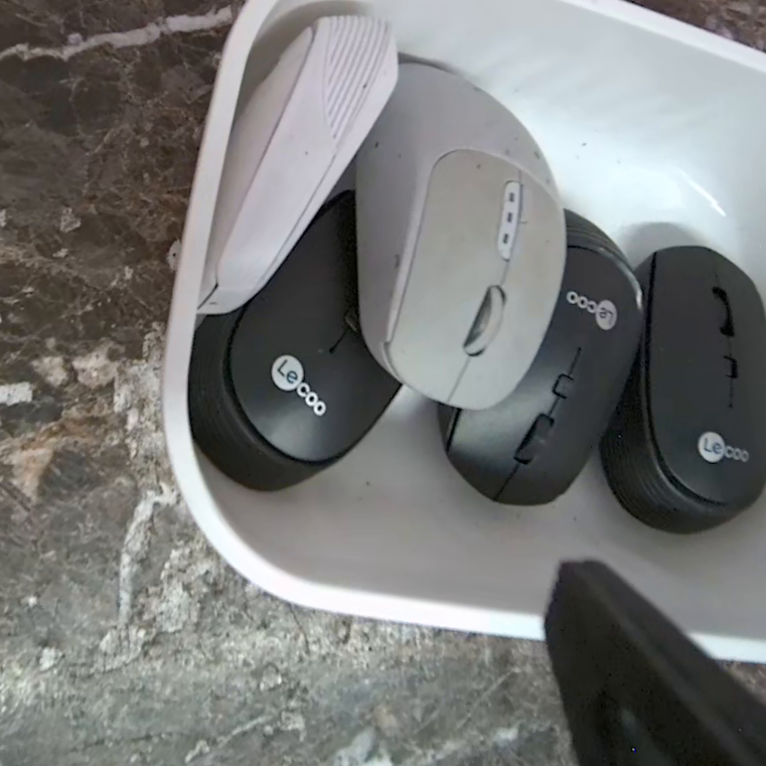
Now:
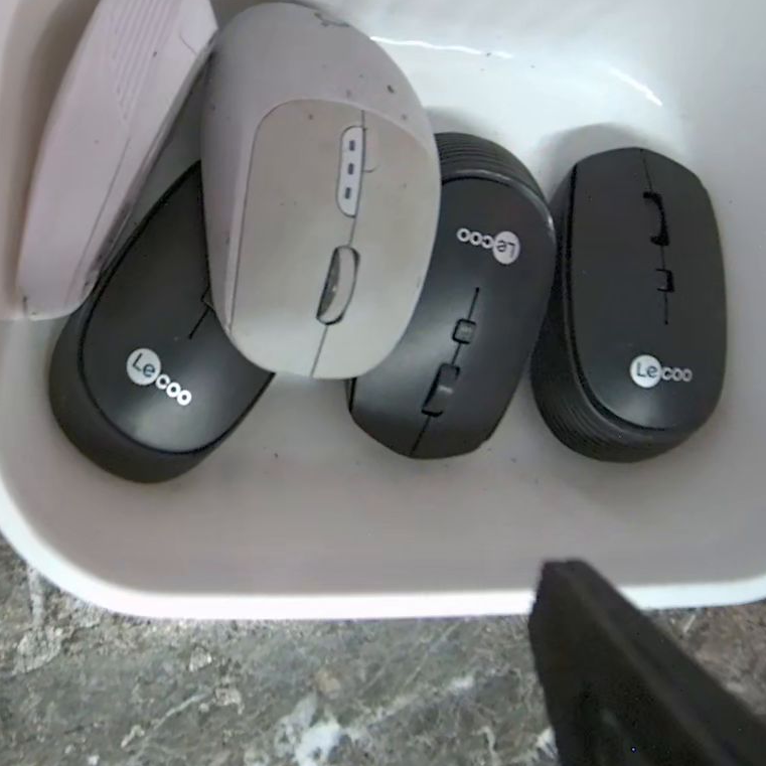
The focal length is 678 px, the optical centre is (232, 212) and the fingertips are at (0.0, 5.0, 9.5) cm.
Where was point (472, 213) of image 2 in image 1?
[581, 280]
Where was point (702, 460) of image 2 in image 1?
[750, 538]
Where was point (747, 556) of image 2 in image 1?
out of view
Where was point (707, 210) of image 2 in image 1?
[760, 312]
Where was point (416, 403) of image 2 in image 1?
[510, 448]
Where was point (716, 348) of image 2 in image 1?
[765, 438]
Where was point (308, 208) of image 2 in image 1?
[472, 246]
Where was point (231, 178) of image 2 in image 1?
[403, 208]
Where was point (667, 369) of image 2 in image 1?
[729, 448]
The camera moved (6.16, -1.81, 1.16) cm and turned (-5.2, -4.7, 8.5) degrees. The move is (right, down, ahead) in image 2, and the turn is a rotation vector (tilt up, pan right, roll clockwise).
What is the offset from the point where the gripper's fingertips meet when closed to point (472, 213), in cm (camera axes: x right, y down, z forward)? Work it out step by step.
In image 1: (581, 280)
Lens distortion: small
Without the rotation = (581, 280) rotated by (5.2, 4.7, -8.5) degrees = (656, 161)
Disparity in x = 656 - 472 = 184 px
Pixels from centre = 656 - 232 = 424 px
Depth = (focal length · move right - pixels from centre · move ahead) / disparity = (678 · 6.16 - 424 · 1.16) / 184 = (4176.48 - 491.84) / 184 = 3684.64 / 184 = 20.0 cm
Right of the camera = (x - centre x) · depth / focal length = (472 - 232) · 20.0 / 678 = 7.1 cm
Down from the camera = (y - centre y) · depth / focal length = (213 - 212) · 20.0 / 678 = 0.0 cm
From the fingertips = (right, down, depth) - fingertips = (7.1, 0.0, 20.0) - (0.0, 5.0, 9.5) = (7.1, -5.0, 10.5) cm
Between the fingers? no
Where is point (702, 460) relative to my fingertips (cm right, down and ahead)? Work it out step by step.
In image 1: (750, 538)
Lens distortion: small
Without the rotation = (750, 538) rotated by (5.2, 4.7, -8.5) degrees = (864, 400)
Disparity in x = 864 - 702 = 162 px
Pixels from centre = 864 - 232 = 632 px
Depth = (focal length · move right - pixels from centre · move ahead) / disparity = (678 · 6.16 - 632 · 1.16) / 162 = (4176.48 - 733.12) / 162 = 3443.36 / 162 = 21.3 cm
Right of the camera ≈ 14.8 cm
Down from the camera ≈ 7.3 cm
From the fingertips = (right, down, depth) - fingertips = (14.8, 7.3, 21.3) - (0.0, 5.0, 9.5) = (14.8, 2.3, 11.8) cm
Between the fingers? no
